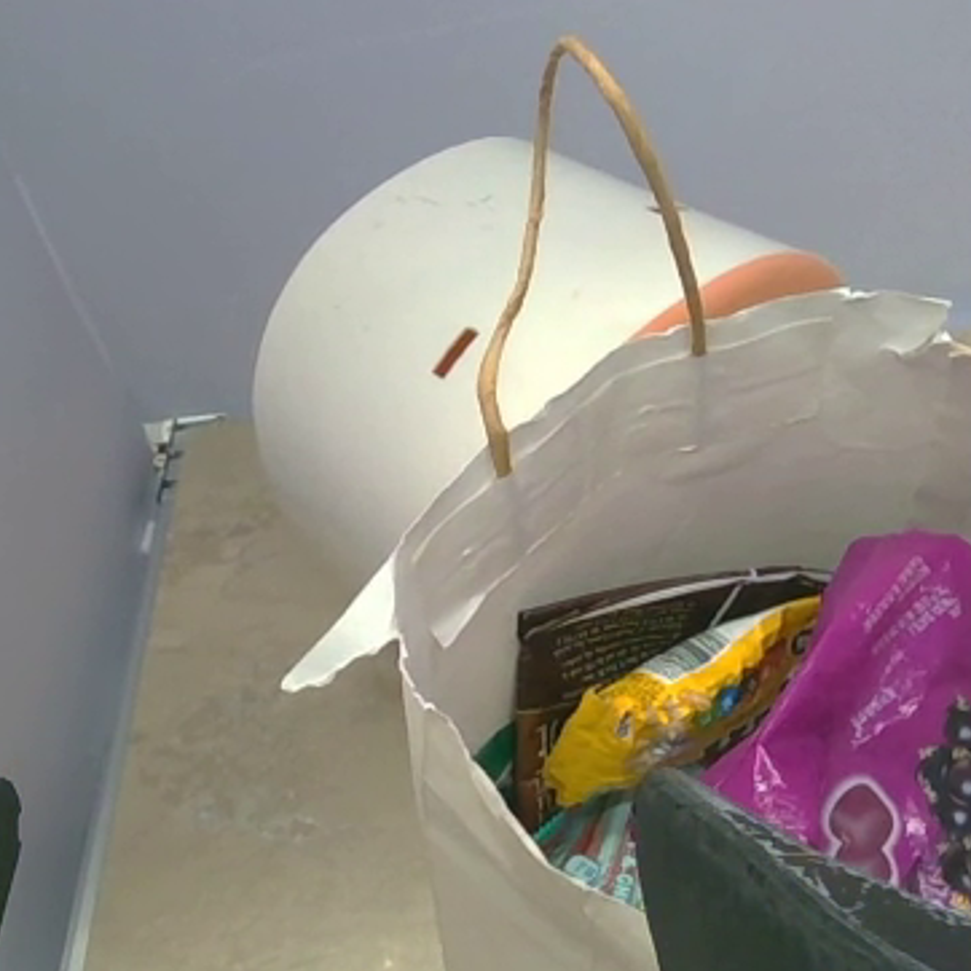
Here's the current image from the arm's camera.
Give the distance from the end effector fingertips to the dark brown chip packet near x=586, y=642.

21.5 centimeters

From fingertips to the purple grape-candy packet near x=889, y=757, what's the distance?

21.6 centimeters

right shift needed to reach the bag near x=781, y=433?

yes

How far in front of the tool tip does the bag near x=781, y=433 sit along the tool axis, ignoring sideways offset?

18.5 centimeters

